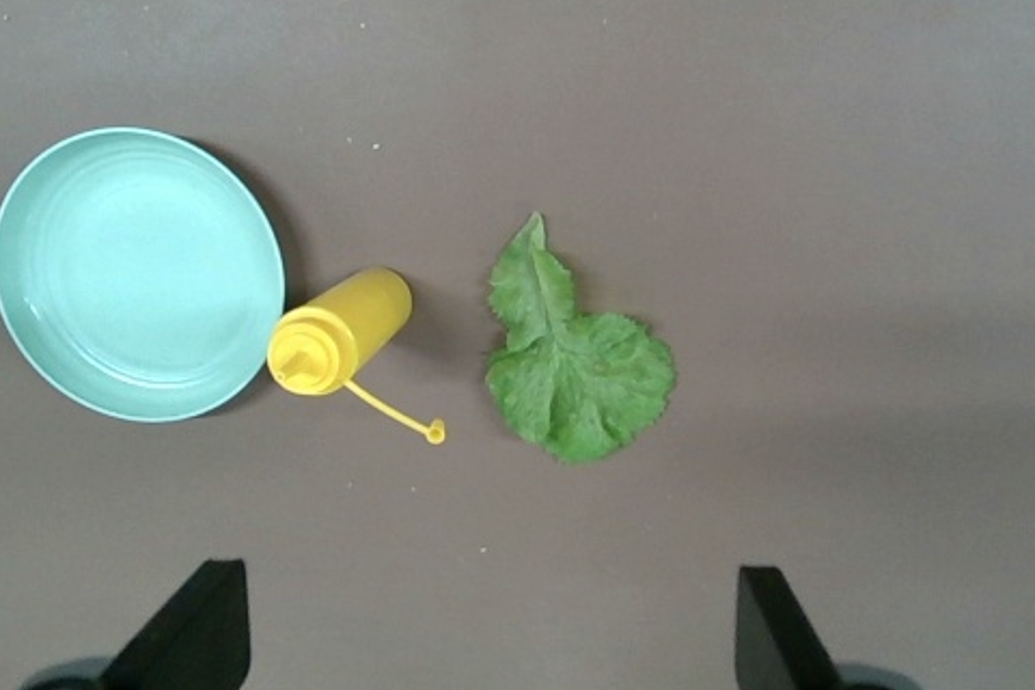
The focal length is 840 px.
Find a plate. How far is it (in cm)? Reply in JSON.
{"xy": [134, 257], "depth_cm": 56.6}
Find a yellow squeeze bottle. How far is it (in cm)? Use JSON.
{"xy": [326, 337], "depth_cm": 41.9}
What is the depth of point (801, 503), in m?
0.583
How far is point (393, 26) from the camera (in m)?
0.533
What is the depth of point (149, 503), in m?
0.607
